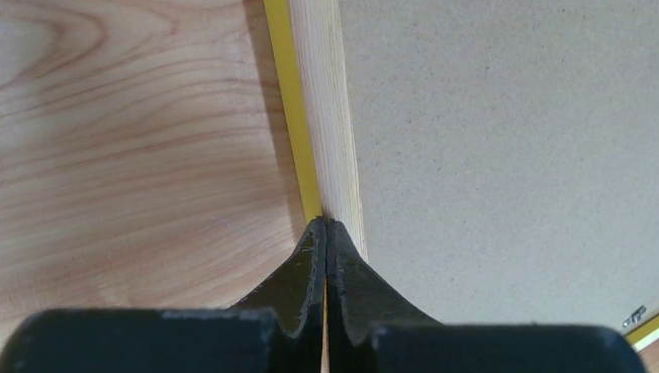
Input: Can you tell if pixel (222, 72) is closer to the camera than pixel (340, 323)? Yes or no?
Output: No.
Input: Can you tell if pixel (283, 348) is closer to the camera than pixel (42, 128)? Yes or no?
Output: Yes.
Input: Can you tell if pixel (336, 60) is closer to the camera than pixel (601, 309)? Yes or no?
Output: Yes.
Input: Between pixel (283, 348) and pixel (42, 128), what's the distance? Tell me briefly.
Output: Around 11.1 centimetres, point to point.
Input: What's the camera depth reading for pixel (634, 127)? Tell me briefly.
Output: Close to 22.6 centimetres.
